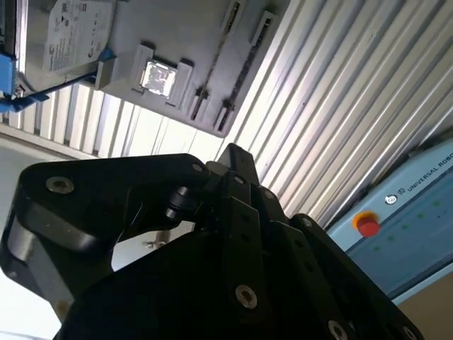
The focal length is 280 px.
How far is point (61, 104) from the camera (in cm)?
36.2
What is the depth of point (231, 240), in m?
0.079
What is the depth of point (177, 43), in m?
0.316
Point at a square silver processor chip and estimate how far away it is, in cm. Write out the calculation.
Position in the image: (158, 81)
Opposite edges: (143, 73), (172, 83)
Span in the image = sqrt((172 - 143)^2 + (83 - 73)^2) = 31 px
Real span ≈ 3.5 cm
Depth = focal length * real span / span in the image = 280 * 3.5 / 31 = 31.6 cm
